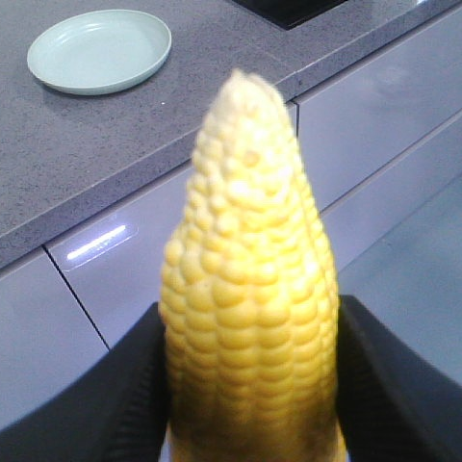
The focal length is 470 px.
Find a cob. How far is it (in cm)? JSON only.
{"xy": [248, 293], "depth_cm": 8.5}
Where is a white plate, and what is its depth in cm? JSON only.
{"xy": [103, 52], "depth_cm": 69.2}
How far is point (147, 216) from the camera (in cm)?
62.3
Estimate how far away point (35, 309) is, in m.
0.589
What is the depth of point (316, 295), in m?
0.091
